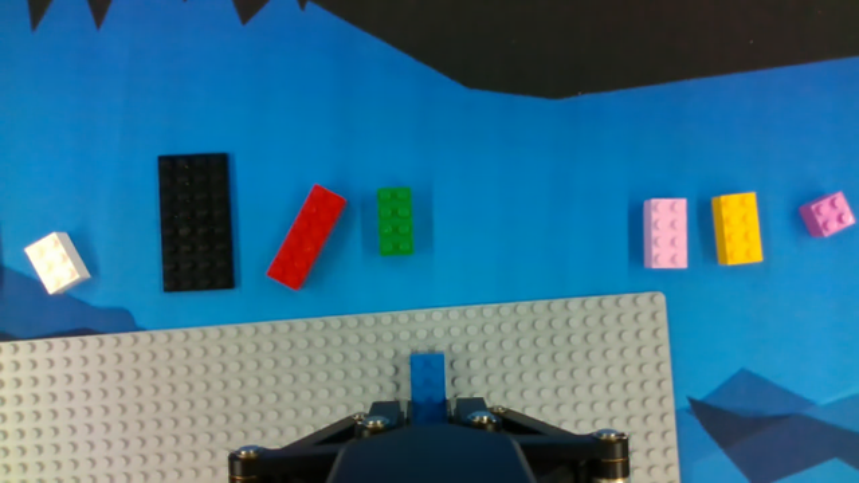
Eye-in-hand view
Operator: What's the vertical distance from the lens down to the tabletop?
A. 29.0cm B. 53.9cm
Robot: A
